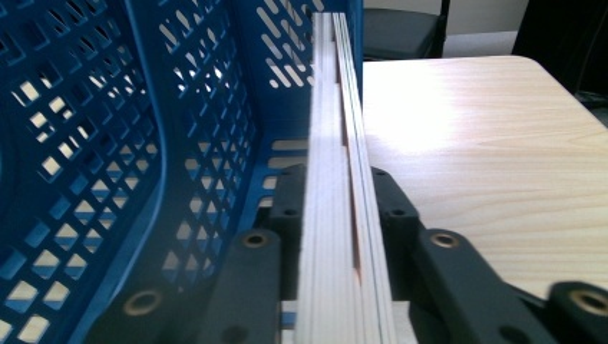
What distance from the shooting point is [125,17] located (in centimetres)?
22.5

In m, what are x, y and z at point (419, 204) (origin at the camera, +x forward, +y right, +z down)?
(0.234, 0.087, 0.025)

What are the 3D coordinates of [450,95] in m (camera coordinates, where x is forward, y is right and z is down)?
(0.336, 0.160, -0.083)

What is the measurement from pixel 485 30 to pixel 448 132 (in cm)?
138.2

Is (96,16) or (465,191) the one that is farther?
(465,191)

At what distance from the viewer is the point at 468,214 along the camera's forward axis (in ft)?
0.735

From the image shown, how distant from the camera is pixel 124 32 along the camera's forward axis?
0.745ft

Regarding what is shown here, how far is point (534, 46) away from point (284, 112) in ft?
3.629

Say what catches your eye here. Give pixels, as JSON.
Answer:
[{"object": "thin book", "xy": [337, 178]}]

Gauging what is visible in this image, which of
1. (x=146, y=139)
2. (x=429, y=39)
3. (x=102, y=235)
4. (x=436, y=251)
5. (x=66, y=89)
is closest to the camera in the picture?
(x=436, y=251)

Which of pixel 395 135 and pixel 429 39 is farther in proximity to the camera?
pixel 429 39

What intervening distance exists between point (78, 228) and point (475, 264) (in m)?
0.221

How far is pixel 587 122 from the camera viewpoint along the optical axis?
28.6 cm

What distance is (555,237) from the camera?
206 millimetres

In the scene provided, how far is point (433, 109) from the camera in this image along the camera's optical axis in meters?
0.320

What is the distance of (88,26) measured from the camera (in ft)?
0.655

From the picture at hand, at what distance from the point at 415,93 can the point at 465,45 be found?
1215mm

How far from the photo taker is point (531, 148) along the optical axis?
26.7cm
